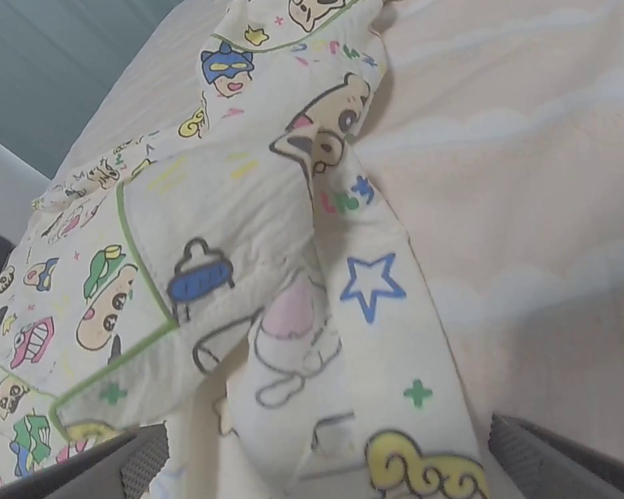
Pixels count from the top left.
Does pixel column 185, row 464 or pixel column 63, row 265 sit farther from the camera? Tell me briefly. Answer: Pixel column 63, row 265 sits farther back.
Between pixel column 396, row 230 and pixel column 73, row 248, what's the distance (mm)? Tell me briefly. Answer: Around 263 mm, point to point.
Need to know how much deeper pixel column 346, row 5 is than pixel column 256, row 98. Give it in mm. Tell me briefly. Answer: Approximately 86 mm.
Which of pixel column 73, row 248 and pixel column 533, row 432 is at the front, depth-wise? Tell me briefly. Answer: It's pixel column 533, row 432.
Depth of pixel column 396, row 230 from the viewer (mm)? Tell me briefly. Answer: 127 mm from the camera.
